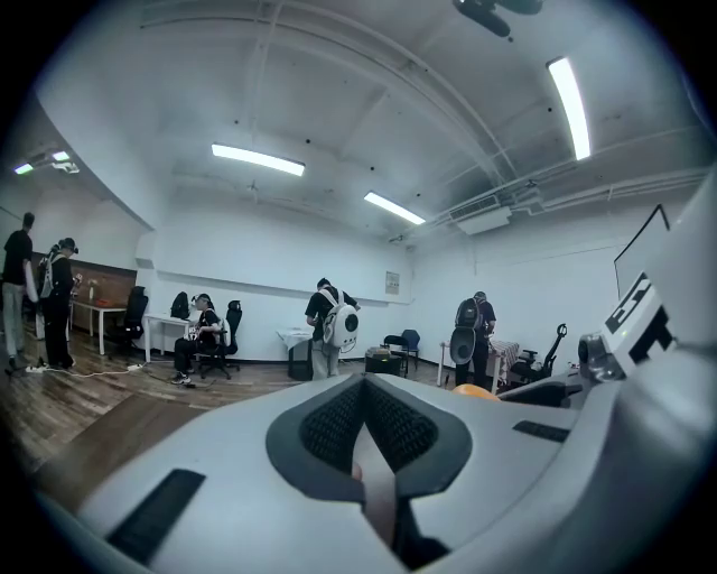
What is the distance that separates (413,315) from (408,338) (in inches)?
33.94

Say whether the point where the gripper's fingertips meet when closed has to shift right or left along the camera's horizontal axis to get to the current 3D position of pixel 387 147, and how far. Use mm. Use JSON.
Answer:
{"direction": "right", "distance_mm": 387}

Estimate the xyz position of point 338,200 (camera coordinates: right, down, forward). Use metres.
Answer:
(-0.525, -1.988, 3.564)

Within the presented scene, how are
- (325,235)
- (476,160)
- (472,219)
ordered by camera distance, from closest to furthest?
(476,160)
(472,219)
(325,235)

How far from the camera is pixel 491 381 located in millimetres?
2549

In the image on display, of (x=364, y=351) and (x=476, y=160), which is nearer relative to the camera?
(x=476, y=160)

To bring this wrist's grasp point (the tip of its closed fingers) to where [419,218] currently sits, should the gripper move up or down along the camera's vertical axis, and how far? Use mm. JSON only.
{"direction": "up", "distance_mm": 1386}

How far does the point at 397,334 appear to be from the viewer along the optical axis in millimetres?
4753

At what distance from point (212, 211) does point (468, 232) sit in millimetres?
5525

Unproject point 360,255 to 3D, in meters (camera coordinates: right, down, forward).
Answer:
(-0.052, -0.859, 4.351)

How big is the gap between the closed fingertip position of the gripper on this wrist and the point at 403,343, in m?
3.327

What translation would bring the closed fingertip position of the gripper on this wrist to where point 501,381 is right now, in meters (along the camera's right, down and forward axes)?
(2.080, 1.355, 1.826)

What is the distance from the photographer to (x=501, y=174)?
2.112 metres

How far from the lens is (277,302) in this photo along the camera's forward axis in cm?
335.4

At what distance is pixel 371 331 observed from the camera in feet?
14.342

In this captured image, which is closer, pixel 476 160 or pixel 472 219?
pixel 476 160

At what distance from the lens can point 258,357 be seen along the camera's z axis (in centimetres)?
302.5

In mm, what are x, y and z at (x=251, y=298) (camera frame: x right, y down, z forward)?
(-2251, 217, 3101)

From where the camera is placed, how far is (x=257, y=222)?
3.185 m

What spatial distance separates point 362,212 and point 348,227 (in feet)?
1.696

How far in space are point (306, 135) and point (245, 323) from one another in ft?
11.625

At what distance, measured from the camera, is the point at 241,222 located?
9.894 feet

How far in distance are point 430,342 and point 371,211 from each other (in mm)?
3663

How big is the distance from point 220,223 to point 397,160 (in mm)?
3639

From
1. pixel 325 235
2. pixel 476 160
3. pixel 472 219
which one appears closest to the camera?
pixel 476 160

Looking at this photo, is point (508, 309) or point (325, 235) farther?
point (325, 235)

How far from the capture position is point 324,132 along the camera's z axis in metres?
2.015
